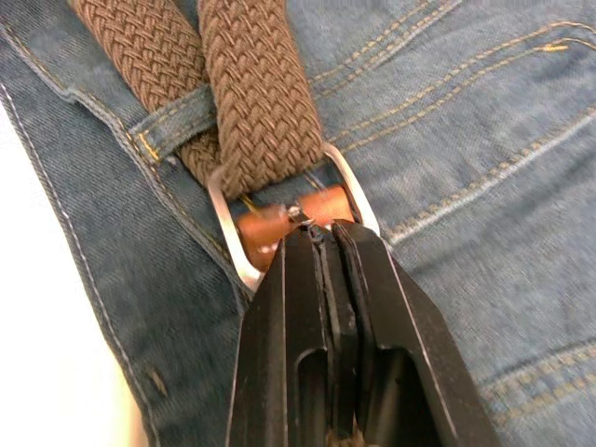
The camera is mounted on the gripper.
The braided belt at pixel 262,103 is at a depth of 11.0 centimeters.
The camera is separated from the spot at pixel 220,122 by 10.8 centimeters.
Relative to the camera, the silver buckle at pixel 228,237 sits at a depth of 10.3 centimeters.
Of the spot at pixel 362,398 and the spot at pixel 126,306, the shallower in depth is the spot at pixel 362,398.
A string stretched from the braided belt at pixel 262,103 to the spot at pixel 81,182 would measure 6.7 centimeters.
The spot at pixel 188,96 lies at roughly 11.8 centimeters from the camera.
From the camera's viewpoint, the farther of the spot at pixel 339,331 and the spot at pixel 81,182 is the spot at pixel 81,182.
